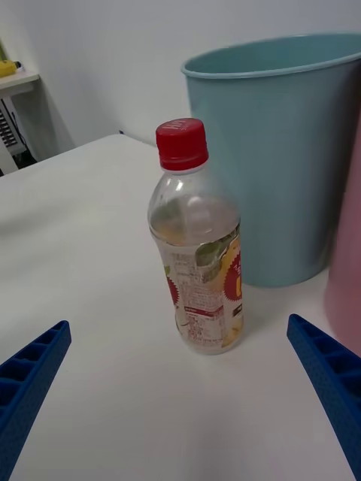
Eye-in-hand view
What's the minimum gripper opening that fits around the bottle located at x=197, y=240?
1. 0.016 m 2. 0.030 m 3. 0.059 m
3
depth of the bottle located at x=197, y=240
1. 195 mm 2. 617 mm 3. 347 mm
1
